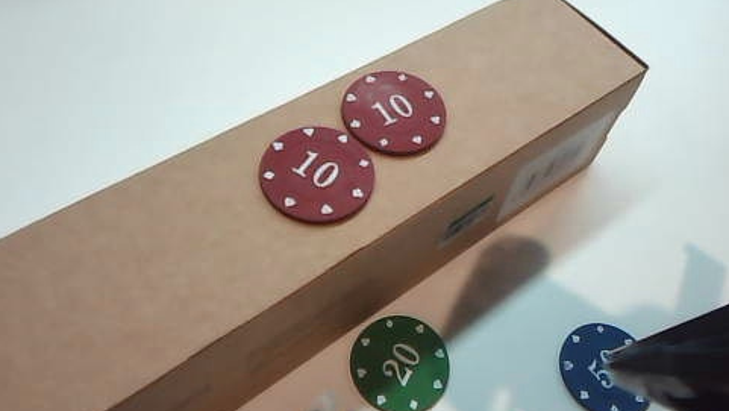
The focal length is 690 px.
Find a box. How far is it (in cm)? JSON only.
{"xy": [71, 351], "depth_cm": 18.8}
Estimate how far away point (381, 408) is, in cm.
25.6
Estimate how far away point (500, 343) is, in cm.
27.9
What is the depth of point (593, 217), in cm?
32.1
